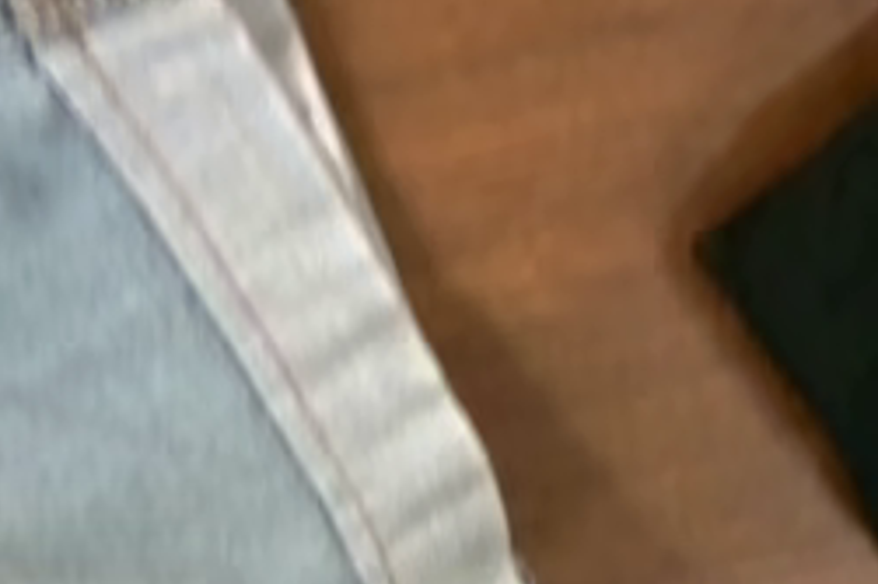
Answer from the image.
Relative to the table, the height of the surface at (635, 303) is 0.0 centimeters.
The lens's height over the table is 24.0 centimeters.
